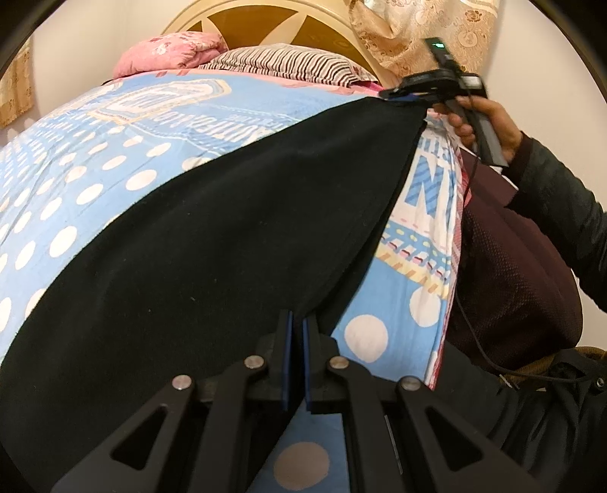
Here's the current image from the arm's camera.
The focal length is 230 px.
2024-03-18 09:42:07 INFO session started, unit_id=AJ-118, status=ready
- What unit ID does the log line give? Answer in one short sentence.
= The unit ID is AJ-118.
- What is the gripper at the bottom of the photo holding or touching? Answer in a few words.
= Black fabric
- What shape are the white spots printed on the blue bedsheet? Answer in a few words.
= Round dots
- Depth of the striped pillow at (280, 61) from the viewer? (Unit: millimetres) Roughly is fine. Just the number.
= 551
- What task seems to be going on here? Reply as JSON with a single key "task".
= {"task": "handling a black garment or cloth on a bed, possibly to fold it"}
